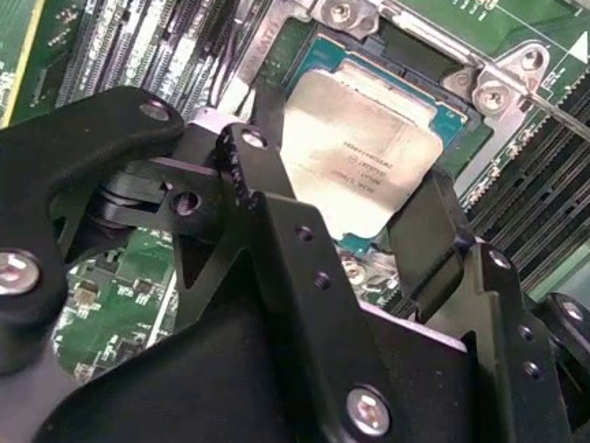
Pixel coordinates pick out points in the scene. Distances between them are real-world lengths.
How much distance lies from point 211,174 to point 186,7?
49 mm

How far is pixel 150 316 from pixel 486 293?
0.13 metres

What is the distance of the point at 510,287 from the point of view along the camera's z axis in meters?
0.11

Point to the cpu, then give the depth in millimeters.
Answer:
(359,148), 143 millimeters

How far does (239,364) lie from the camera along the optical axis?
0.235ft

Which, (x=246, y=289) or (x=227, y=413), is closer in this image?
(x=227, y=413)

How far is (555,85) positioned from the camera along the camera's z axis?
0.14 meters

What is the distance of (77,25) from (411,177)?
9.4 centimetres

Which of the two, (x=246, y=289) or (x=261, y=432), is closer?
(x=261, y=432)

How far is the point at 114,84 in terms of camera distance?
142mm

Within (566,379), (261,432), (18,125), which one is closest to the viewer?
(261,432)

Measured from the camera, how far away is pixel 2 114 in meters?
0.15

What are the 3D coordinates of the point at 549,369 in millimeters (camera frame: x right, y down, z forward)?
(42, 25, 90)

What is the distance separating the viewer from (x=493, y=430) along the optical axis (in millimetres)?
75

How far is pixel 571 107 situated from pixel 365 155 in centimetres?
6.0

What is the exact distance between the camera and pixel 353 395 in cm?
6.5

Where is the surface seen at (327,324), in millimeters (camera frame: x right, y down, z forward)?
(4, 14, 74)

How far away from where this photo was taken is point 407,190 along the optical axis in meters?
0.15
